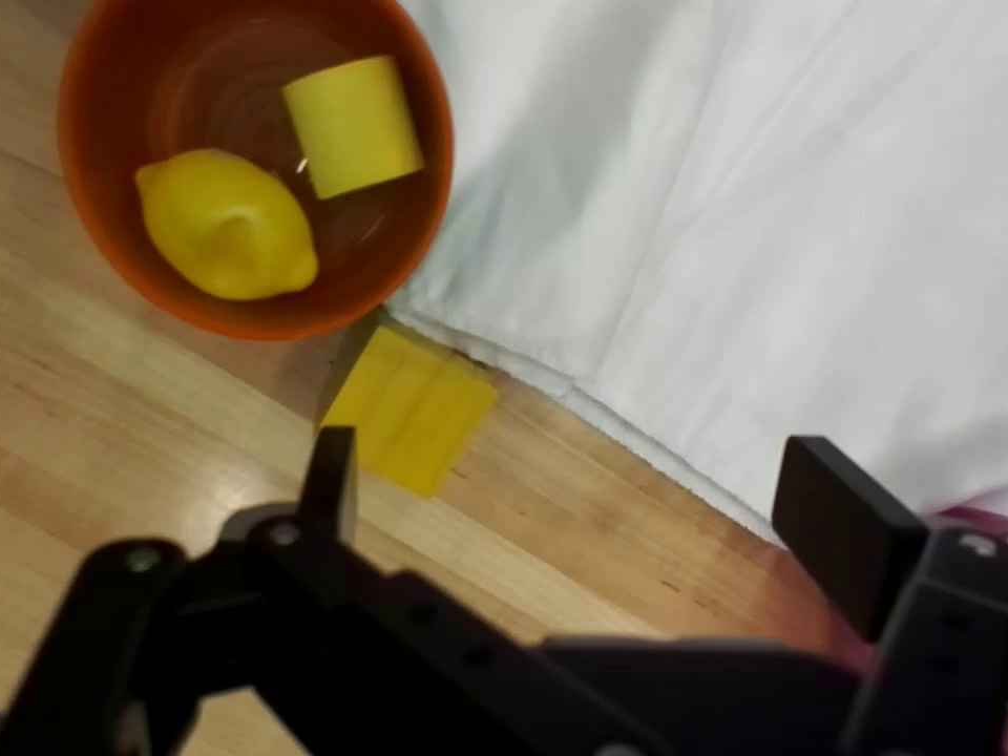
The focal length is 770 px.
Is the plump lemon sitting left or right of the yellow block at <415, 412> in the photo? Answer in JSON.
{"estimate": "left"}

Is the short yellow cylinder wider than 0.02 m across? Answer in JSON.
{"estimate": true}

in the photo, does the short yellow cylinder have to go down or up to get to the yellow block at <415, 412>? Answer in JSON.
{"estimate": "down"}

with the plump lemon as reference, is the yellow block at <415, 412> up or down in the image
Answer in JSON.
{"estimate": "down"}

